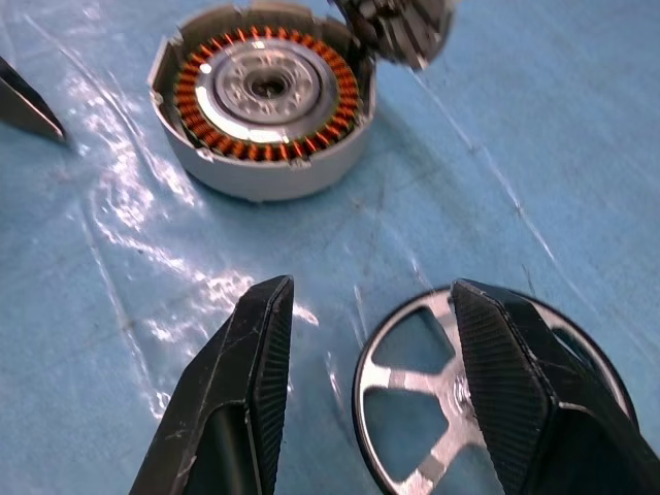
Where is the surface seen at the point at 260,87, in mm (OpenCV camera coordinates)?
(-27, -67, 166)

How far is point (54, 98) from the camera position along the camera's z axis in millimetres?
186

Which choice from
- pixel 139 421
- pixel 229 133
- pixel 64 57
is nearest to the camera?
pixel 139 421

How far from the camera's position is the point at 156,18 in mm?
215

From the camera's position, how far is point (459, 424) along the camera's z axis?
134mm

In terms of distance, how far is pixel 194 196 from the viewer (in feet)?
0.56

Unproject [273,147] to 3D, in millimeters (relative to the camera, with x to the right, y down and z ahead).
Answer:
(-20, -39, 155)

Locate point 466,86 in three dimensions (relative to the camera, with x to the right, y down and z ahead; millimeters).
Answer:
(72, -85, 208)

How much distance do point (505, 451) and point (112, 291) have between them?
13.5 cm

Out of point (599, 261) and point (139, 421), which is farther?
point (599, 261)

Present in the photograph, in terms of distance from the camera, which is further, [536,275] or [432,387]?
[536,275]

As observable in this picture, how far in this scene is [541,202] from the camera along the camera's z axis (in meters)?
0.18

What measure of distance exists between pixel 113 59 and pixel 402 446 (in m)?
0.22

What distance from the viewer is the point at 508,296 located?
8.3cm

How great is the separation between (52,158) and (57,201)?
0.02 m

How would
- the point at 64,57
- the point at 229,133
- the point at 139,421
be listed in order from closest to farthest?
1. the point at 139,421
2. the point at 229,133
3. the point at 64,57

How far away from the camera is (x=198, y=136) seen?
0.15 m

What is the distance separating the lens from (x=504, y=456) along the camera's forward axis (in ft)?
0.24

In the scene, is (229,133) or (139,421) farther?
(229,133)

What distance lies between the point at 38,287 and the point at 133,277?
3.2 cm

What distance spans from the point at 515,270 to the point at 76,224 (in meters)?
0.17

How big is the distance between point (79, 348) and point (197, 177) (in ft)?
0.24

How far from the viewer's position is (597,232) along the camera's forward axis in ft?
0.58
